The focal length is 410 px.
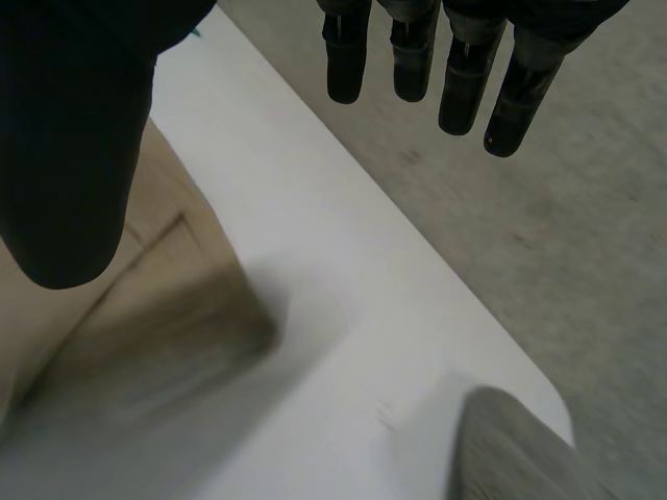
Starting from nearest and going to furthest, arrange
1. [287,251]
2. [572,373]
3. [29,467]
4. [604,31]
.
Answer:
[29,467] < [287,251] < [604,31] < [572,373]

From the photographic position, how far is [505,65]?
0.557 meters

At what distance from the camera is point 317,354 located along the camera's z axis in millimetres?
311

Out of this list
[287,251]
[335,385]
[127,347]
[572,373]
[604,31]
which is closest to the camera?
[127,347]

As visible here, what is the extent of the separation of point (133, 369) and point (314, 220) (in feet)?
0.868

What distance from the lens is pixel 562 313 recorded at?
1.975 ft

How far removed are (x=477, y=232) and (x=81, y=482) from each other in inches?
22.83

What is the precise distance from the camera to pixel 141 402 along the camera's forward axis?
20.4cm

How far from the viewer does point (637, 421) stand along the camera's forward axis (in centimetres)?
58.9

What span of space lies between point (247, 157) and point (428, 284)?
28.5cm

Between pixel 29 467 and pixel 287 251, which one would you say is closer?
pixel 29 467

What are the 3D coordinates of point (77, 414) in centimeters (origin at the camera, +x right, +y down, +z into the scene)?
(-11.3, 7.5, 18.2)

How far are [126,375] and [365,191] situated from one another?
0.461m

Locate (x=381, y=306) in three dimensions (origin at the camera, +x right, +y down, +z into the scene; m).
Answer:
(0.053, 0.062, 0.422)

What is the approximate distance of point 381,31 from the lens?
2.047ft

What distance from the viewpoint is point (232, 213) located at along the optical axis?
1.163 feet

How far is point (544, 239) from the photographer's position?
23.23 inches

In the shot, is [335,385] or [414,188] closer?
[335,385]

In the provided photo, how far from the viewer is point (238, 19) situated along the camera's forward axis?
72.8cm

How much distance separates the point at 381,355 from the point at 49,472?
25.8 cm

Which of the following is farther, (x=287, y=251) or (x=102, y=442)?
(x=287, y=251)

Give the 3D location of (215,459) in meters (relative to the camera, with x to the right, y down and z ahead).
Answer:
(-0.059, 0.110, 0.210)

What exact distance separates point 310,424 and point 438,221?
1.499 feet
